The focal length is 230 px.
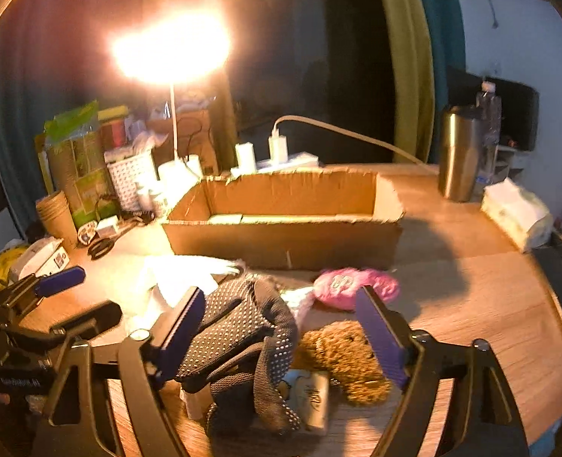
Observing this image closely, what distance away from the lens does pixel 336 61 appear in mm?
706

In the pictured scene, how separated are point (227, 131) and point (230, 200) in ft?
1.061

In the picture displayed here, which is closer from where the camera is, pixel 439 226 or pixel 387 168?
pixel 439 226

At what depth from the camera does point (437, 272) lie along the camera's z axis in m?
0.213

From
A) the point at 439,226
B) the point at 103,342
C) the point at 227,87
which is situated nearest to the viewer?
the point at 103,342

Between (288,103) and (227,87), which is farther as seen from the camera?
(288,103)

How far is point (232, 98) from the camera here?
1.755 ft

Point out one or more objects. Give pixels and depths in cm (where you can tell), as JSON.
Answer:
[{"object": "pink crumpled bag", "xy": [343, 284], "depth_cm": 18.3}, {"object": "brown plush toy", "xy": [343, 355], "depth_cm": 13.0}, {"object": "grey dotted glove", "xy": [238, 325], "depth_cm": 12.8}, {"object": "steel tumbler", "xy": [459, 151], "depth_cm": 28.2}, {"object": "open cardboard box", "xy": [283, 238], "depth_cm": 21.6}, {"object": "tissue pack", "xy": [517, 212]}]

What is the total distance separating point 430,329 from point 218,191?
323 millimetres

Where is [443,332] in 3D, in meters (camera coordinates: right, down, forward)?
(0.143, 0.092, 0.153)

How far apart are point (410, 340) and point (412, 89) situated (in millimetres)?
971

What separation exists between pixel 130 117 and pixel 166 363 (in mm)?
498

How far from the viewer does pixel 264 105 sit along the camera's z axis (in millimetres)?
711

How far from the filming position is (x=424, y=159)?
0.851 m

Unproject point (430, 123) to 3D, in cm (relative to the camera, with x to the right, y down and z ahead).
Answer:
(63.7, -44.1, 76.4)

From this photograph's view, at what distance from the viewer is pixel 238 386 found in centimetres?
10.3

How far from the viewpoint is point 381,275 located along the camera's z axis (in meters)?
0.189

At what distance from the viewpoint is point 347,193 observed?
1.006 feet
